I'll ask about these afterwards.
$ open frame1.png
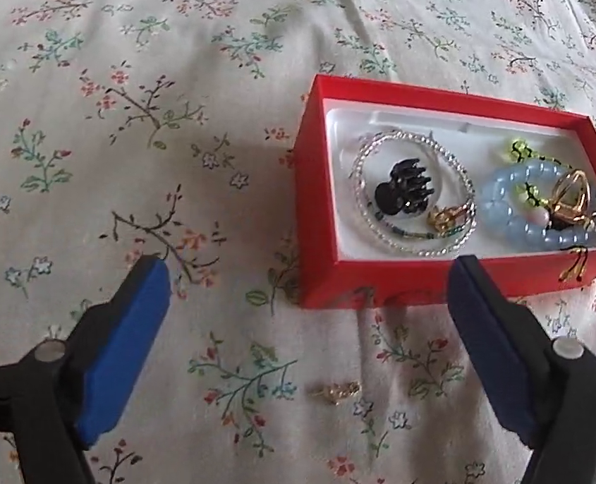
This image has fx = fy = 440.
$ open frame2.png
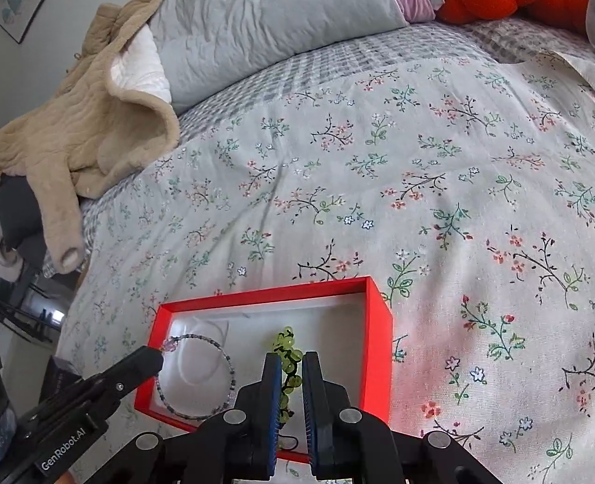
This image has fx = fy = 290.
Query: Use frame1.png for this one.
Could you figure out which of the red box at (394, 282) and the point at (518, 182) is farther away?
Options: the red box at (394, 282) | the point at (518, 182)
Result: the point at (518, 182)
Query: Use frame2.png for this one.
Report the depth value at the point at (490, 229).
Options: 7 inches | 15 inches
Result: 7 inches
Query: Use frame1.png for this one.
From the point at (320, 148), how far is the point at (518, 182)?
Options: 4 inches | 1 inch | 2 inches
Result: 4 inches
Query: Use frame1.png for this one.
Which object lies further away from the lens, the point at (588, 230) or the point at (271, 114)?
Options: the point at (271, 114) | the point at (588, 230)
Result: the point at (271, 114)
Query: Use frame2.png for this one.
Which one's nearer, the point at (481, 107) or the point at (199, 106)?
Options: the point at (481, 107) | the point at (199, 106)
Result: the point at (481, 107)
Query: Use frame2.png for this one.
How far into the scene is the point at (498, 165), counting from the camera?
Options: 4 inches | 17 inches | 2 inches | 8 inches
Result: 8 inches
